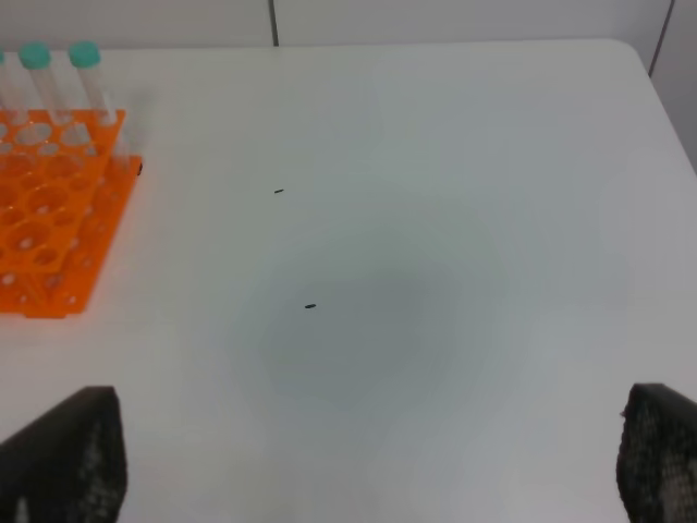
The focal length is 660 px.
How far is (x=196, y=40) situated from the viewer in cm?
69.9

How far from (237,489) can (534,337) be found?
217 mm

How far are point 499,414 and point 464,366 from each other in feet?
0.13

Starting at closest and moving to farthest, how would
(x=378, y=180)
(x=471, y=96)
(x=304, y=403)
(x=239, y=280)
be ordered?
(x=304, y=403)
(x=239, y=280)
(x=378, y=180)
(x=471, y=96)

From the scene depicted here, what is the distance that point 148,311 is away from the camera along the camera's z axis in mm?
469

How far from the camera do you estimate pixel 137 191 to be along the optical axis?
55.0 centimetres

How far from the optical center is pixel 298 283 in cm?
48.5

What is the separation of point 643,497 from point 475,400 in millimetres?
315

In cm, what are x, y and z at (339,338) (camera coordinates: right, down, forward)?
(-0.8, 5.1, 45.3)

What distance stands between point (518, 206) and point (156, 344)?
29.7cm

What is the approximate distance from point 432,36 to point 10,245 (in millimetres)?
458

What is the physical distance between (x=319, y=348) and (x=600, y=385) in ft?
0.60

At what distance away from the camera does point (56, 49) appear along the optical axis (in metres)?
0.71

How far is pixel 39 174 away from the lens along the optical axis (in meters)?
0.49

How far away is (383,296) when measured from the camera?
476 millimetres

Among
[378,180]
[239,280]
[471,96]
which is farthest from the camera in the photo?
[471,96]

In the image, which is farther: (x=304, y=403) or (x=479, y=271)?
(x=479, y=271)

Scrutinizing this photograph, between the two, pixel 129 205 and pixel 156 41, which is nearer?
pixel 129 205

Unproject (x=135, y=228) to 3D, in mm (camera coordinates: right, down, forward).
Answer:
(-169, -27, 523)

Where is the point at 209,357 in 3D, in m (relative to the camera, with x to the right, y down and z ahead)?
(-0.094, 0.063, 0.444)

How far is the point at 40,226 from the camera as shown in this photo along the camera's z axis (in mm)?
458

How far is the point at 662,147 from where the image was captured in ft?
1.91

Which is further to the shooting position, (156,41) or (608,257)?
(156,41)
